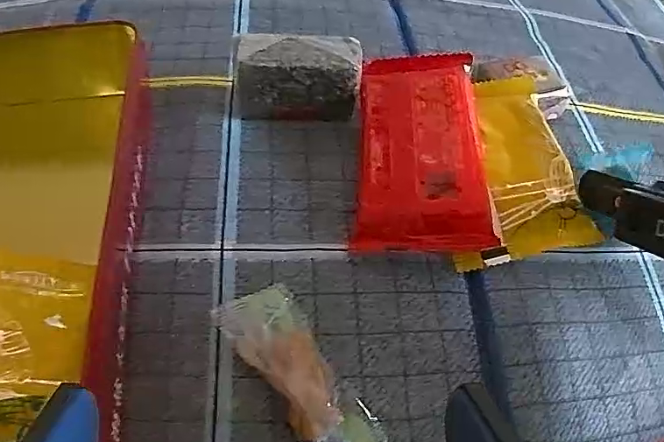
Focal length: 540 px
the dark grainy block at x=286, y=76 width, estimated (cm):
5.8
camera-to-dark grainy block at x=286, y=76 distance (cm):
24.3
